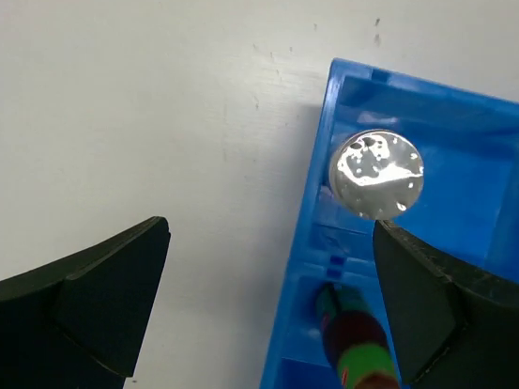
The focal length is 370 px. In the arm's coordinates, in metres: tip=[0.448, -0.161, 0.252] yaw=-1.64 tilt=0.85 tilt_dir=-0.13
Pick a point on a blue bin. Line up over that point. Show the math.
Blue bin: pixel (496, 154)
Where the gripper would land: (264, 193)
Gap right in the image ≈ 0.243 m
Gap up in the image ≈ 0.040 m
Image right, in the arm's axes = (cos(yaw), sin(yaw)) = (cos(-1.64), sin(-1.64)) = (-0.069, -0.998)
Image up, in the arm's axes = (-sin(yaw), cos(yaw)) = (0.998, -0.069)
Move = gap right * image right + gap up * image up = 0.243 * (-0.069, -0.998) + 0.040 * (0.998, -0.069) = (0.023, -0.245) m
New position = tip + move = (0.448, -0.161) + (0.023, -0.245) = (0.471, -0.406) m
Distance to move = sqrt(0.023^2 + (-0.245)^2) = 0.246 m
Lined up to begin with (within 0.02 m)? 0.246 >= 0.02, so no
